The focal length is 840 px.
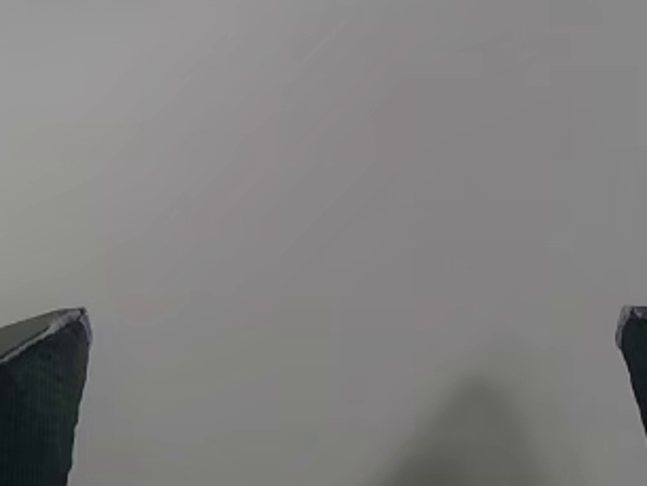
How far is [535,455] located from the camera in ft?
0.375

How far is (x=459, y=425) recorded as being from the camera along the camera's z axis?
0.117 meters

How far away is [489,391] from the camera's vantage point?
4.71 inches

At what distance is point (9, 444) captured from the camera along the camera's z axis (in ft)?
0.243

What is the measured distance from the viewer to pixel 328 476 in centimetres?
11.2
